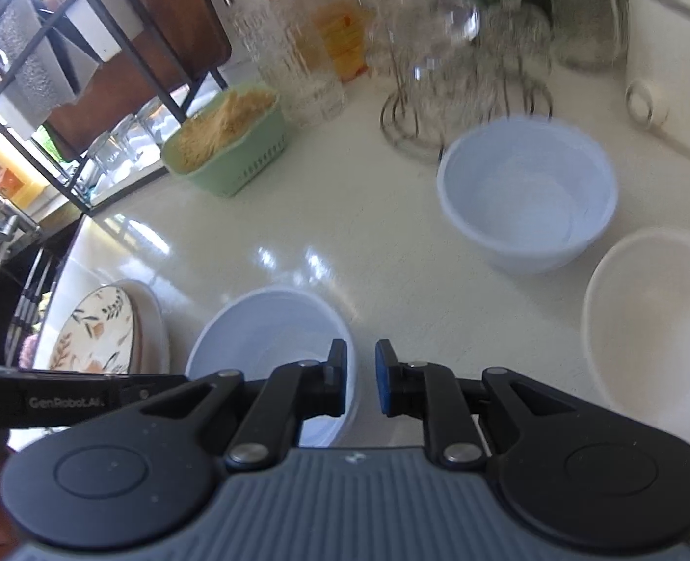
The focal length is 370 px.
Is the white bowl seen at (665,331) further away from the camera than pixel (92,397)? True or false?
true
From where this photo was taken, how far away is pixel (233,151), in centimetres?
31.7 cm from the camera.
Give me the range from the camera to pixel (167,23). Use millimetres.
Maybe 351 mm.
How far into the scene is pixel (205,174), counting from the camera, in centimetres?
31.9 cm from the camera.
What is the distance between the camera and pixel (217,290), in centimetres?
Depth: 31.2 cm.
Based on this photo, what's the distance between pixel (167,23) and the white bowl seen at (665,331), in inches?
24.0 in or so.
